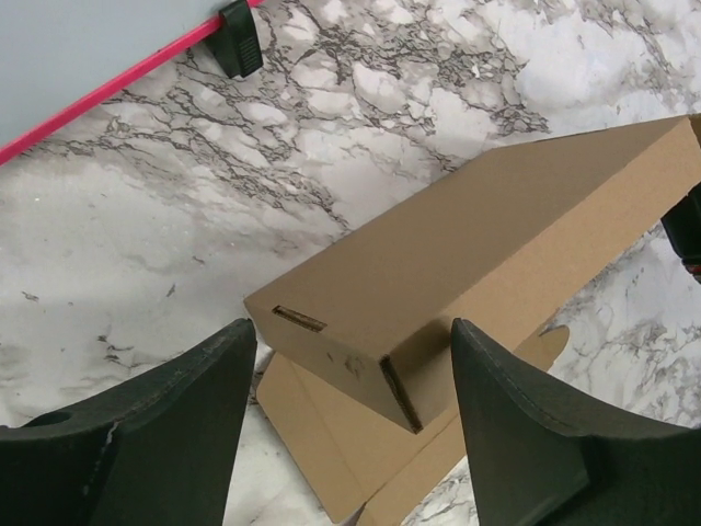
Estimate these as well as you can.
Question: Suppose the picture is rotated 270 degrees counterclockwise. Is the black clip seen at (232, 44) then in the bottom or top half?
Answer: top

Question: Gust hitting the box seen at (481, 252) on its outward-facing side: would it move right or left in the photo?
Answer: left

